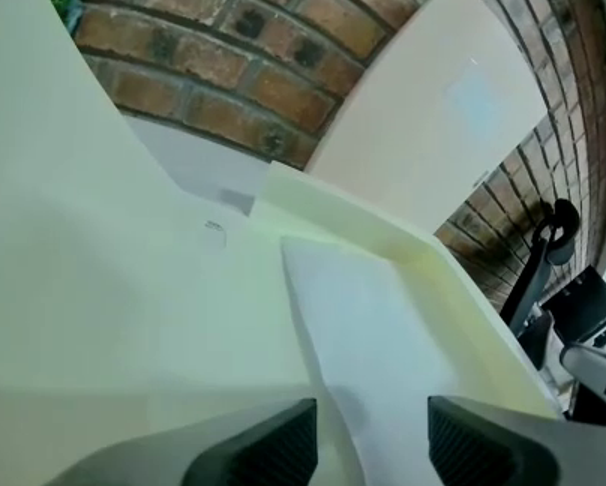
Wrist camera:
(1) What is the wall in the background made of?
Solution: Brown and reddish bricks
(2) Compared to the spot at pixel (456, 290), how much farther from the lens is the spot at pixel (506, 195)?
Solution: 23.9 centimetres.
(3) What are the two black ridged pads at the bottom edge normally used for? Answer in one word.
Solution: Gripping
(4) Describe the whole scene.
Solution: Two dark, ridged gripper fingers reach in from the bottom over a pale surface and a shallow, cream-coloured container with a raised rim. A white, flat piece lies inside the container, and a large pale panel stands behind it against a brick wall. Some black equipment is visible at the right edge.
